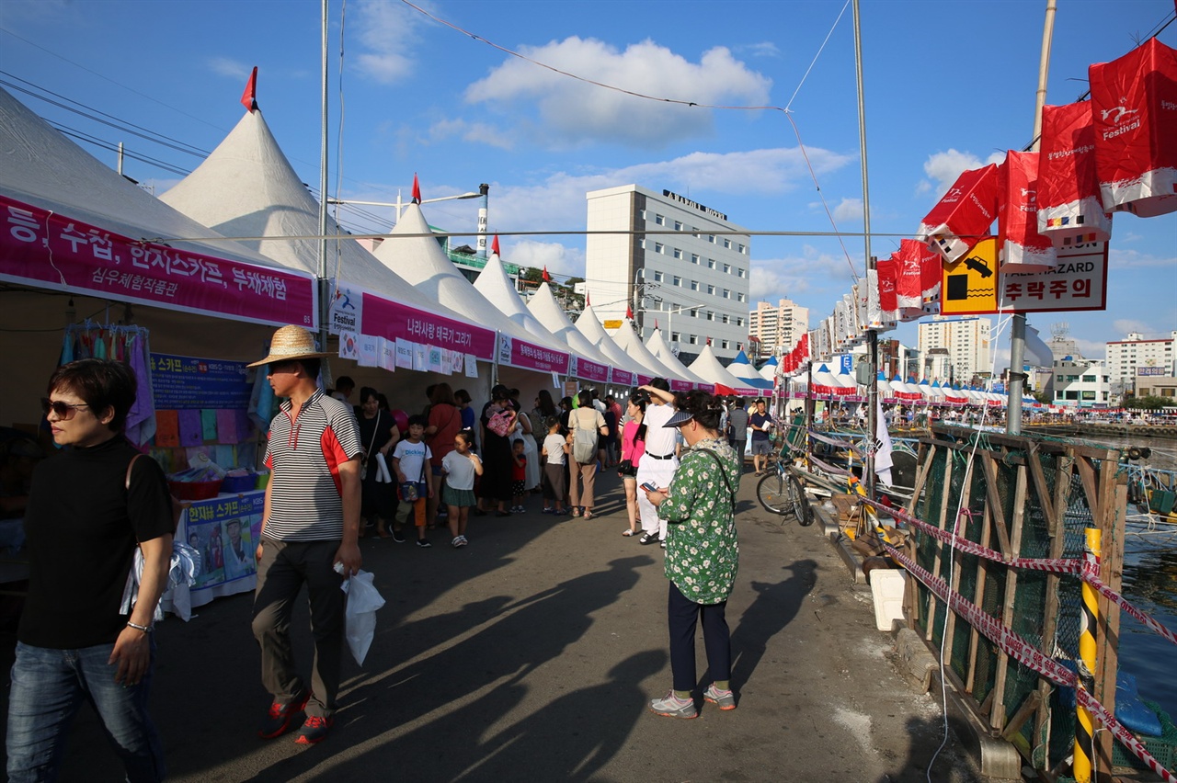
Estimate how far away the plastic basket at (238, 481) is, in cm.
605.5
